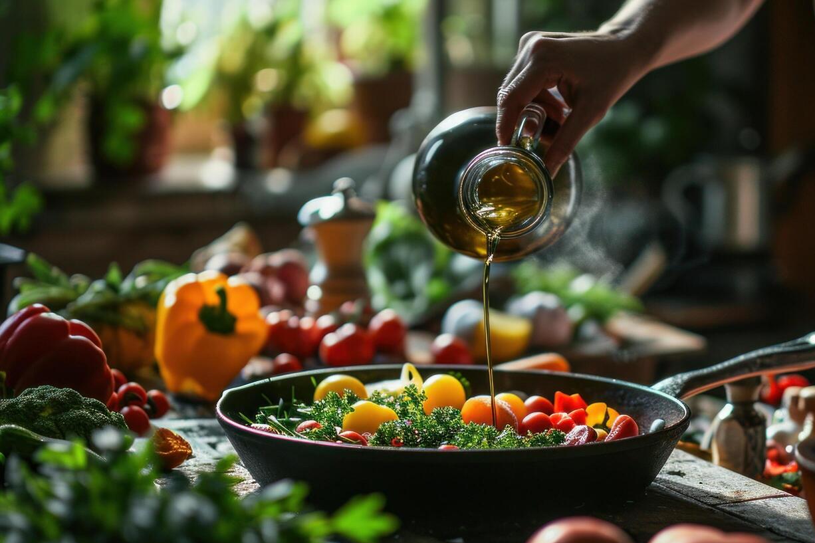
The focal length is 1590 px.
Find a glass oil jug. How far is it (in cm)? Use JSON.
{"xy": [492, 185], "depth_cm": 101.8}
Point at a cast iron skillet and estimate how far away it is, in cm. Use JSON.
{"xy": [496, 468], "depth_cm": 89.8}
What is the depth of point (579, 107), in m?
1.06
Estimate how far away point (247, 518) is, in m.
0.77
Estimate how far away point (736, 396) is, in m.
1.11
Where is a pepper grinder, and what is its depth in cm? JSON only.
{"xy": [337, 246], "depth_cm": 170.7}
